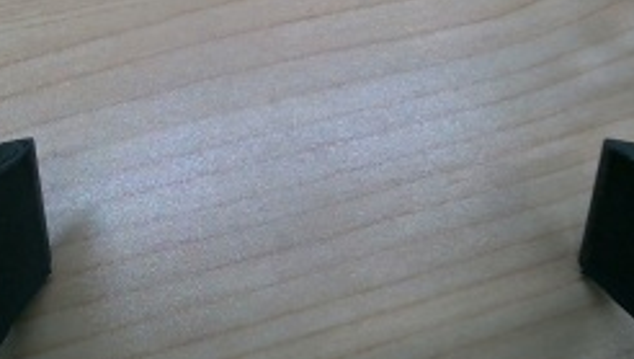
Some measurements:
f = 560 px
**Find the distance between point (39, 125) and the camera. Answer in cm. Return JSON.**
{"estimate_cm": 11.1}

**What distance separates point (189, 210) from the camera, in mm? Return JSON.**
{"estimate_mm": 111}

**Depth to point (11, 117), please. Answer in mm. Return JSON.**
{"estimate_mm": 110}

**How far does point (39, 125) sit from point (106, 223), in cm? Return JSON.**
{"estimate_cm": 2.6}

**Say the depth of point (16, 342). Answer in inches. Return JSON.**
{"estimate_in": 3.9}

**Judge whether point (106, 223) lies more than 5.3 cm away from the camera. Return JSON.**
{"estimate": true}

